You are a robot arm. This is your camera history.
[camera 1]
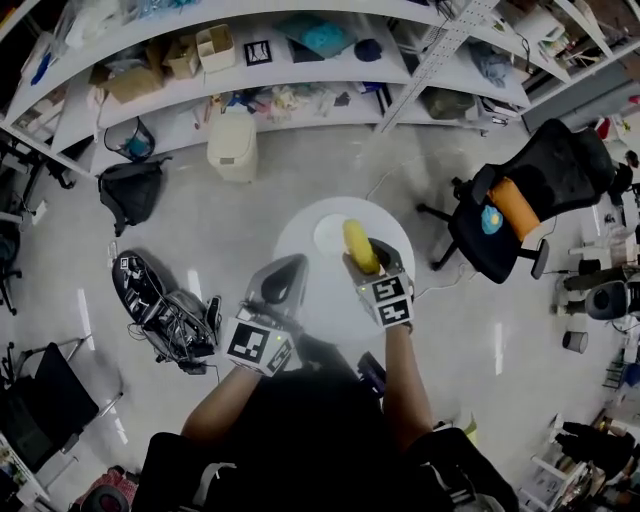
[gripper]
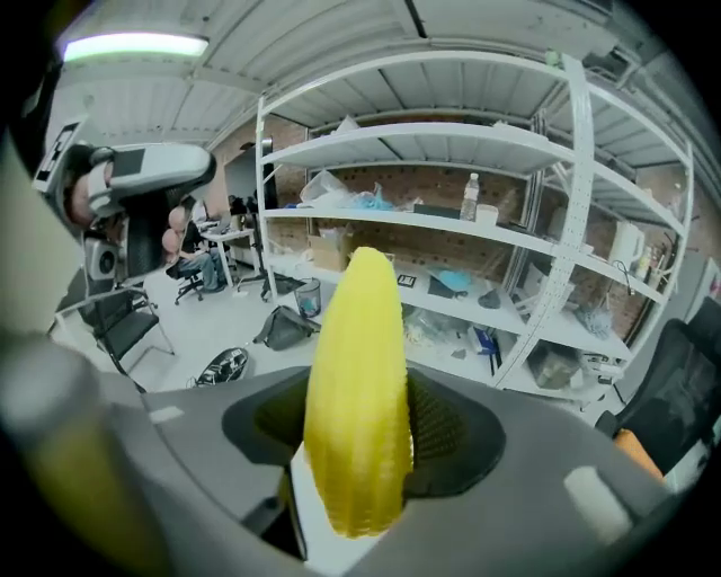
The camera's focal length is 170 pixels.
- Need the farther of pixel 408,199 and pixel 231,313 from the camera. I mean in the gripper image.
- Between pixel 408,199 and pixel 231,313, the more distant from the lens is pixel 231,313.
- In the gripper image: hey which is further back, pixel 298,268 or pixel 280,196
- Of pixel 298,268 and pixel 280,196, the camera is farther from pixel 280,196.
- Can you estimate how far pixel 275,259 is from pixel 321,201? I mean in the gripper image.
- Going straight from pixel 321,201 to pixel 275,259 covers 0.70 m.
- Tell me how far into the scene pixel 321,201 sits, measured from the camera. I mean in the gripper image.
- The camera is separated from pixel 321,201 by 1.06 m.
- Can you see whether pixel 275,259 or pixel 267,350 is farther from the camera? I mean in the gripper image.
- Ranking pixel 275,259 and pixel 267,350 by depth, the farther comes out as pixel 275,259.
